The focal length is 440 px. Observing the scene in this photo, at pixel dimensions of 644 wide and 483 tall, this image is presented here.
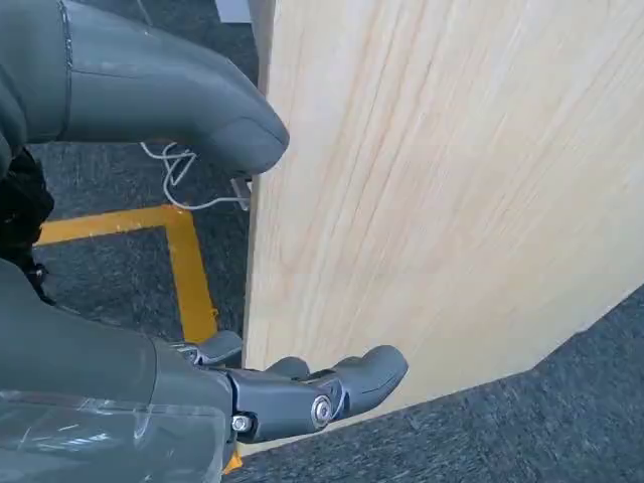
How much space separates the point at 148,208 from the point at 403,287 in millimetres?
754

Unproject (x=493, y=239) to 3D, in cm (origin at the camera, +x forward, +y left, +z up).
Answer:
(40.5, -15.4, 0.1)

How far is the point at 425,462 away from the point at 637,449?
418mm

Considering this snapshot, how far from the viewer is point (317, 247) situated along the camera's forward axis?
0.320 metres

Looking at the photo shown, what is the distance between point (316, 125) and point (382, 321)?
0.278 metres

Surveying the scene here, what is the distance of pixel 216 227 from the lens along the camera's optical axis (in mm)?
995

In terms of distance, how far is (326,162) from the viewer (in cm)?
25.8

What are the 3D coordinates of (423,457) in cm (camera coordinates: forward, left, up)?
(73.8, -16.8, -36.3)

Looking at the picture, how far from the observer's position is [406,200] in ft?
1.033

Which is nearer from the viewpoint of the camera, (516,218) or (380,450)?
(516,218)

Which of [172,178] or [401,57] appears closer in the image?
[401,57]

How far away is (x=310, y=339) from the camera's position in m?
0.437

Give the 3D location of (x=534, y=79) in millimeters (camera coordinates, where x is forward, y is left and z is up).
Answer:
(267, -126, 96)

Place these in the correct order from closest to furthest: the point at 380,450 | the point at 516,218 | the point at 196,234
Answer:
1. the point at 516,218
2. the point at 380,450
3. the point at 196,234

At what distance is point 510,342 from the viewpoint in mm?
689

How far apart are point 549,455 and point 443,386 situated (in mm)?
234

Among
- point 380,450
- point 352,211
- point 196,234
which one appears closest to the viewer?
point 352,211

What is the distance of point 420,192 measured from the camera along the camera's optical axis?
0.314 meters

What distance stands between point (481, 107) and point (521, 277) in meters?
0.286

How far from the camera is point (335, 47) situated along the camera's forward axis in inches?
8.02

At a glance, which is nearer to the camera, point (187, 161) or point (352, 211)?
point (352, 211)

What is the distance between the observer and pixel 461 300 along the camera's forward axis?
1.609 feet

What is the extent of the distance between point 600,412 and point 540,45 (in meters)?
0.860
